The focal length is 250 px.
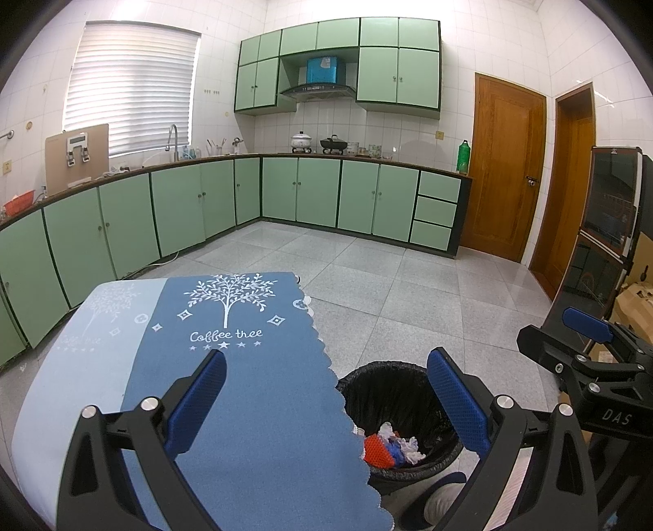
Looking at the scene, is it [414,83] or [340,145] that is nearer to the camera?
[414,83]

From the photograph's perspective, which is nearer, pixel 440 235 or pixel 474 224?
pixel 440 235

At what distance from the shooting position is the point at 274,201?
8.538 feet

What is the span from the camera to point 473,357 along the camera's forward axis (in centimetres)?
102.1

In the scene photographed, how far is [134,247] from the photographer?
1.398 meters

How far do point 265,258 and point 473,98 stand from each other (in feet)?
8.552

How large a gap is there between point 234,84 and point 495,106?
9.712ft

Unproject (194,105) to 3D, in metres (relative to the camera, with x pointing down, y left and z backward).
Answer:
(-1.784, 1.380, -1.870)

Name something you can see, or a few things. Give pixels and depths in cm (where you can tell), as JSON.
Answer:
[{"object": "blue tablecloth", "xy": [232, 368], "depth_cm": 33.9}, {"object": "dark cabinet", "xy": [604, 229]}]

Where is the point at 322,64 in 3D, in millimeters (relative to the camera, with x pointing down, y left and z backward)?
(-2240, 41, -1922)

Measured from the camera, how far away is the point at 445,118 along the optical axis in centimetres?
197.1

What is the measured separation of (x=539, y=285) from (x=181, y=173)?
10.867 ft

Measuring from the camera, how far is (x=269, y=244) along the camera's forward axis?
2126 mm

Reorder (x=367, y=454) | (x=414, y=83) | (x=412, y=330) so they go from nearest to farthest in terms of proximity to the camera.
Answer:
(x=367, y=454)
(x=412, y=330)
(x=414, y=83)

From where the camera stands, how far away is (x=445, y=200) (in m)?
1.903

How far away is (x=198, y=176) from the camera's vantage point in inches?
69.22

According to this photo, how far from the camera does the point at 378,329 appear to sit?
3.994 ft

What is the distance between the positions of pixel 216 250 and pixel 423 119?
2.397m
